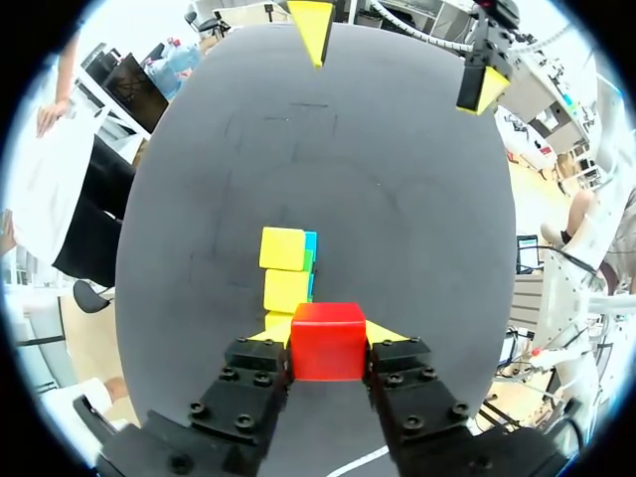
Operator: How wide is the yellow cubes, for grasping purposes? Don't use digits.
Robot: four centimetres
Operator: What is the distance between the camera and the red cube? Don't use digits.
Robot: eight centimetres
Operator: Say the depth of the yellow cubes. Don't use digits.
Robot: fifteen centimetres
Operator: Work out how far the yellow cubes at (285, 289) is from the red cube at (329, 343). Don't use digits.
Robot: seven centimetres
